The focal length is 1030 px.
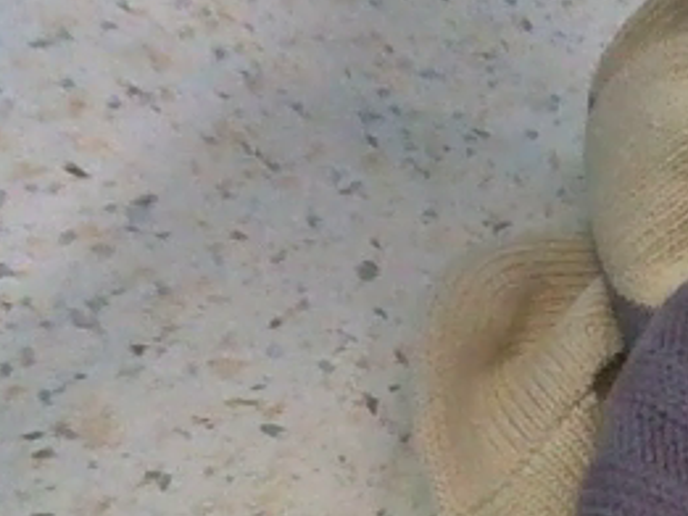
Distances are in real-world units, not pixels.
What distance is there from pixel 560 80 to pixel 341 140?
4.4cm

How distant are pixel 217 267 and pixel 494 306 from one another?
0.045 meters

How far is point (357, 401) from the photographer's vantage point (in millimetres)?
157

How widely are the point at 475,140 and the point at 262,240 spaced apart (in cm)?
4.3

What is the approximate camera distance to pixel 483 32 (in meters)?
0.196

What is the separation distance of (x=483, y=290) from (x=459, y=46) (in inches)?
2.39

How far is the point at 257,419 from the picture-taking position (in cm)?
15.5

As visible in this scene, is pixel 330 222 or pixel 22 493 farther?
pixel 330 222

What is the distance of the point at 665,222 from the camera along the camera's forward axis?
144mm

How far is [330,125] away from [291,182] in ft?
0.045

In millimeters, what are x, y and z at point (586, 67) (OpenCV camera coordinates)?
(46, -36, 194)

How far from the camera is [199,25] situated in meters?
0.189

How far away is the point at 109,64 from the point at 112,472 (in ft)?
0.234

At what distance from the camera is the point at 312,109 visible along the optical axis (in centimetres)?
18.3

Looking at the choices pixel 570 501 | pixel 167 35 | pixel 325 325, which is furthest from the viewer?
pixel 167 35

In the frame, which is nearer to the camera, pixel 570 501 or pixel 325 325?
pixel 570 501

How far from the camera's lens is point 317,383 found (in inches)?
6.23

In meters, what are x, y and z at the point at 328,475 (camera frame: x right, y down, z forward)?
(-0.002, 0.032, 0.151)

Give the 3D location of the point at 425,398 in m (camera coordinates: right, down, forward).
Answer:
(0.011, 0.020, 0.141)

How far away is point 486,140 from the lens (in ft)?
0.602

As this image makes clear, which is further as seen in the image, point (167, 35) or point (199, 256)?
point (167, 35)

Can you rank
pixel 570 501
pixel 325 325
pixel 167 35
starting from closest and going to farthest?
pixel 570 501
pixel 325 325
pixel 167 35

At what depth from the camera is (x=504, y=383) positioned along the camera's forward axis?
14.7 centimetres
